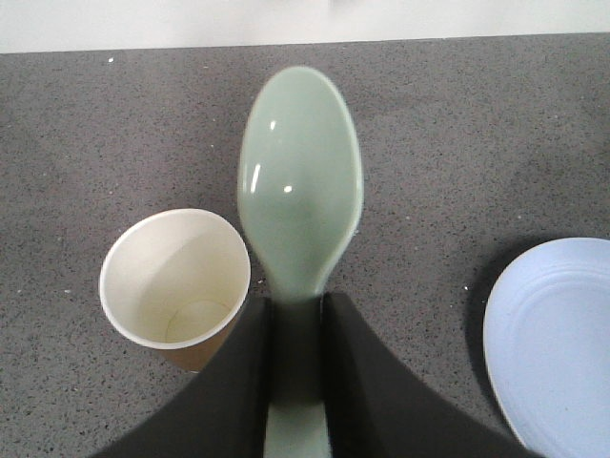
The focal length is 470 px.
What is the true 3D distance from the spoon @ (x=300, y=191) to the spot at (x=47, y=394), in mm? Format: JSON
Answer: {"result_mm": 334}
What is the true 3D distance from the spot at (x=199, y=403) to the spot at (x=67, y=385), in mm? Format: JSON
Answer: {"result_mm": 349}
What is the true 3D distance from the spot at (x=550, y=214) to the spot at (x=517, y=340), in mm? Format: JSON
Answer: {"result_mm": 144}
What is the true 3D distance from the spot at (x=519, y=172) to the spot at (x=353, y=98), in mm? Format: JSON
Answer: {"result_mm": 193}
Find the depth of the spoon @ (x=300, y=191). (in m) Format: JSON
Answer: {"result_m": 0.126}
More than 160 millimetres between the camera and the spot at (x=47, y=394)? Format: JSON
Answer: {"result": true}
